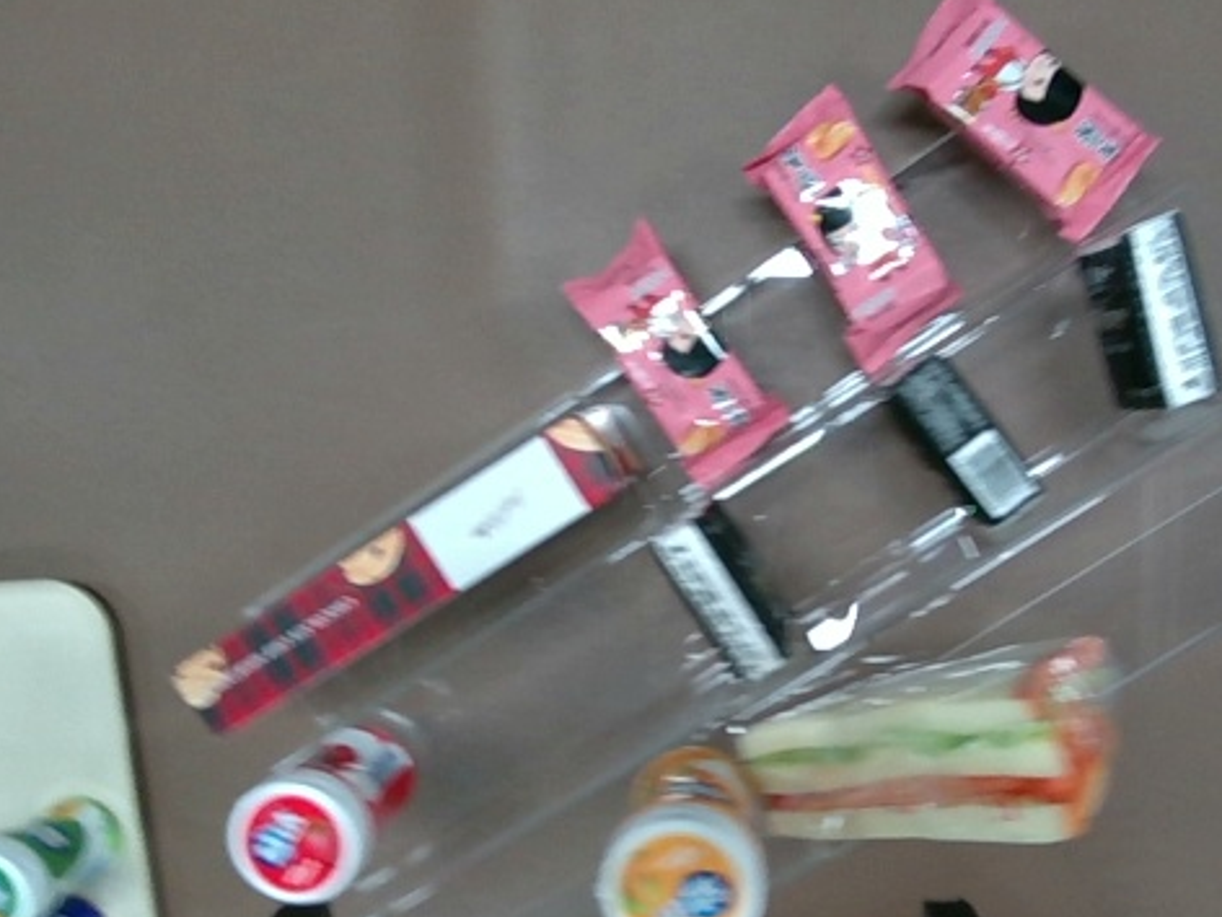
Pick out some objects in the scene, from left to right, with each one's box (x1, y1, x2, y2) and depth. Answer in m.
1. pink snack packet: [564, 220, 790, 490], 0.488 m
2. orange bottle white cap: [632, 746, 759, 821], 0.400 m
3. small black box: [652, 503, 787, 679], 0.419 m
4. wrapped sandwich: [738, 637, 1116, 842], 0.315 m
5. pink snack packet: [746, 85, 961, 378], 0.468 m
6. small black box: [893, 355, 1041, 523], 0.404 m
7. small black box: [1080, 210, 1222, 409], 0.392 m

